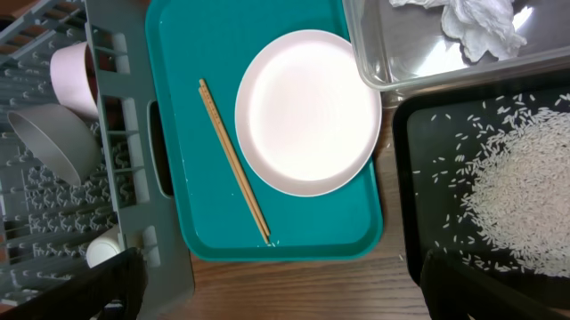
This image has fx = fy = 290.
(1) The white tissue at pixel (476, 19) is the target. How far do I shift sideways and vertically to align (meters)?
Solution: right 0.153; up 0.078
(2) How far are the tips of the gripper jaws from the teal tray at pixel (208, 35) (meters)? Number only.
Solution: 0.393
(3) remaining fingertip advance to the plate at pixel (309, 108) (meters)? Number only.
Solution: 0.270
(4) What's the lateral misalignment of the plate at pixel (309, 108) relative to the jaws (meters)?
Solution: right 0.030
(5) How far is the white tissue at pixel (476, 19) in front of your fingers, counting only the direction they point (meters)? Number only.
Solution: 0.183
